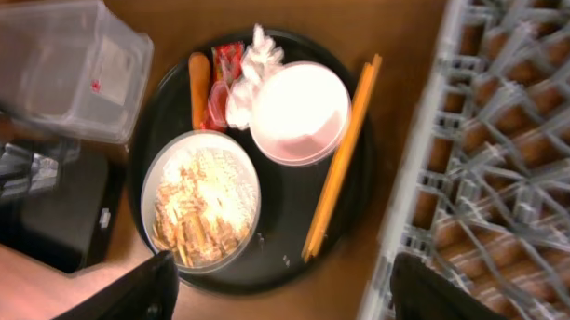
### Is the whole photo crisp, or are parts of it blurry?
Parts are blurry, especially near the edges.

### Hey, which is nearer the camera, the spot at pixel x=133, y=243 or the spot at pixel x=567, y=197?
The spot at pixel x=567, y=197 is closer.

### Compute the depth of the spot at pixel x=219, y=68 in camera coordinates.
Depth: 438 mm.

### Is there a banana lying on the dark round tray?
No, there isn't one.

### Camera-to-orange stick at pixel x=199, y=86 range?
Roughly 432 mm.

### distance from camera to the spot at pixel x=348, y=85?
The depth is 371 mm.

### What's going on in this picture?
A dark round tray holding two pale round dishes, some orange sticks and a few small items sits on a brown surface, with a clear tub and a white lattice-like rack or basket nearby.

